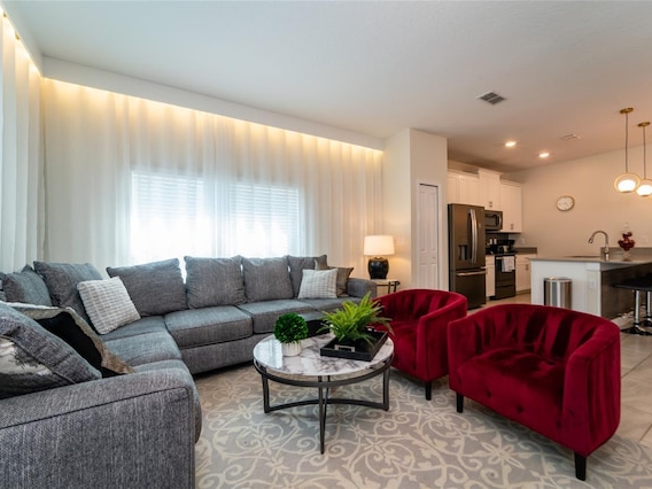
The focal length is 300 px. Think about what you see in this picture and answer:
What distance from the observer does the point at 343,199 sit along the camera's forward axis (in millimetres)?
4411

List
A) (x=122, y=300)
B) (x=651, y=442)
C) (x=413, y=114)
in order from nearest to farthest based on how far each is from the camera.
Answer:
(x=651, y=442)
(x=122, y=300)
(x=413, y=114)

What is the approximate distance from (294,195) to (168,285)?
189cm

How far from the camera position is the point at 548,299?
140 inches

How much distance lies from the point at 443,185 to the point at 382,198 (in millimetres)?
986

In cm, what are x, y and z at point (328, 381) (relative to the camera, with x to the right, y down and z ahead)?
(2, 71, 155)

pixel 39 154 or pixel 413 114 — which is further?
pixel 413 114

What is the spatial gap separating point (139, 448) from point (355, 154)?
4276mm

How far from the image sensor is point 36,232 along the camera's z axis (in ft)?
8.37

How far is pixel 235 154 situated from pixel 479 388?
335cm

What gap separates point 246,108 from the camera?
11.9 ft

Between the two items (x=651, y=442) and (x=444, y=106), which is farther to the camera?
(x=444, y=106)

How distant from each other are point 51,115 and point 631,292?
718cm

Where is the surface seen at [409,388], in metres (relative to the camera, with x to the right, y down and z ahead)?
(0.63, 1.08, 2.22)

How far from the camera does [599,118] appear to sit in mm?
3787

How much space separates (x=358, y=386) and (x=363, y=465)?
2.62ft

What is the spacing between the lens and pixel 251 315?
2714 mm

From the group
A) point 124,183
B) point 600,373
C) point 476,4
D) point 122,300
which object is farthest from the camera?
point 124,183

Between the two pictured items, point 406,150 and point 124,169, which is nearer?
point 124,169

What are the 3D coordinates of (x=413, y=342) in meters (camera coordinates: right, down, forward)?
(0.64, 0.71, 2.13)

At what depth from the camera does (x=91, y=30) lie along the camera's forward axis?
2.41 meters

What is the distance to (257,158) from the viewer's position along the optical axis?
376 centimetres

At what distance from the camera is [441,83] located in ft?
10.0
